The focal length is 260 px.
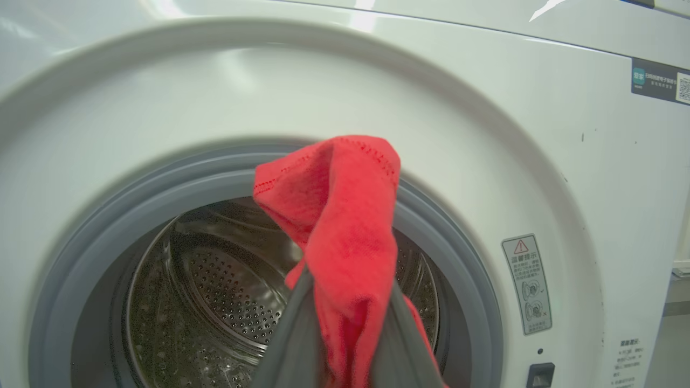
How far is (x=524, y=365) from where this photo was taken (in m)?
0.187

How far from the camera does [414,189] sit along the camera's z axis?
16.6 centimetres

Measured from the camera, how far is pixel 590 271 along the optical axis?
0.174m
